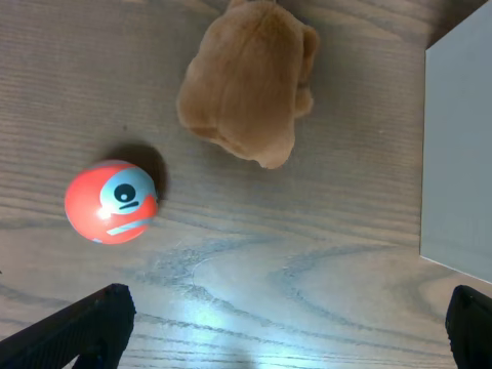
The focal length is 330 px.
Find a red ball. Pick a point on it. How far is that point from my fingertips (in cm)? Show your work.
Where the fingertips would meet: at (283, 302), depth ≈ 9.5 cm
Red ball: at (111, 201), depth ≈ 21.3 cm
Forward = object depth − fingertip depth = 21.3 − 9.5 = 11.8 cm
Right of the fingertips ≈ -11.2 cm
Down from the fingertips ≈ -2.3 cm
Total distance = √(forward² + right² + down²) = √(11.8² + (-11.2)² + (-2.3)²) = 16.4 cm
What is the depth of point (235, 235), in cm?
27.7
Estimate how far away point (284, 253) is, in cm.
28.2
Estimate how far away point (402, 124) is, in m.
0.296
